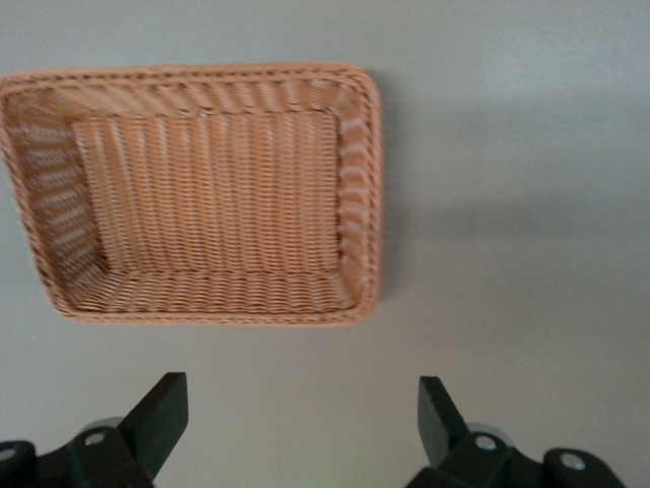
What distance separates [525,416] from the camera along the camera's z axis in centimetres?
51.2

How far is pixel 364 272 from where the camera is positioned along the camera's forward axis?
1.272ft

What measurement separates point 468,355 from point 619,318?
178mm

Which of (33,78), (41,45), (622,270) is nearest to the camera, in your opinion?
(33,78)

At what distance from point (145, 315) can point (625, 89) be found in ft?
1.74

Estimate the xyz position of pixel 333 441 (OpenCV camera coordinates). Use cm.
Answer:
(0.7, 26.6, 53.9)

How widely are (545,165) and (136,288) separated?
0.46 m

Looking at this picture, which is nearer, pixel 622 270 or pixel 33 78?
pixel 33 78

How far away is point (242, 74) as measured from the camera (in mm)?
330

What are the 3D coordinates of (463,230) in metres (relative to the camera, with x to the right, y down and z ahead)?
(0.149, -0.020, 0.431)

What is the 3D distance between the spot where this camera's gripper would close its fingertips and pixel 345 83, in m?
0.26

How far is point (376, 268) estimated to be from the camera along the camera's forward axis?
381 millimetres

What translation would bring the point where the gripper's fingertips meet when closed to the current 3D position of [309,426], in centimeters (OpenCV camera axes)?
(-1.5, 17.9, 36.7)

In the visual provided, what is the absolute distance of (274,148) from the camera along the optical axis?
40.1 cm

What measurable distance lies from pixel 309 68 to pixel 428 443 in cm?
29.2

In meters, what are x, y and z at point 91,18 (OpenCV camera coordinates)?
(-0.227, -0.221, 0.375)

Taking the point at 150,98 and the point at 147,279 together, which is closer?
the point at 150,98

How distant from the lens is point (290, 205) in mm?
421

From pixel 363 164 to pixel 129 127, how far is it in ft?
0.80

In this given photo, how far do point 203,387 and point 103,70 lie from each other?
38.4cm

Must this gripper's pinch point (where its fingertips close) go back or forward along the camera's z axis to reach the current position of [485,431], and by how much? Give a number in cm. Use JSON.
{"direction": "back", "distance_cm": 5.6}

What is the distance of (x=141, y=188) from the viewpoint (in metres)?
0.42

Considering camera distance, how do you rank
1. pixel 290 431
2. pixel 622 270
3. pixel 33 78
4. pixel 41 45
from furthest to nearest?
pixel 290 431, pixel 622 270, pixel 41 45, pixel 33 78

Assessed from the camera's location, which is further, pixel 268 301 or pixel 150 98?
pixel 268 301

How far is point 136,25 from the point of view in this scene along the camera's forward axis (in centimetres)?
37.6

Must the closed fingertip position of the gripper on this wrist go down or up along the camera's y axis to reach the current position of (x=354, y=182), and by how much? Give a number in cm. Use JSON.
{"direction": "up", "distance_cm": 12.5}

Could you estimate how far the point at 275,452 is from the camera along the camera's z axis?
1.804 feet
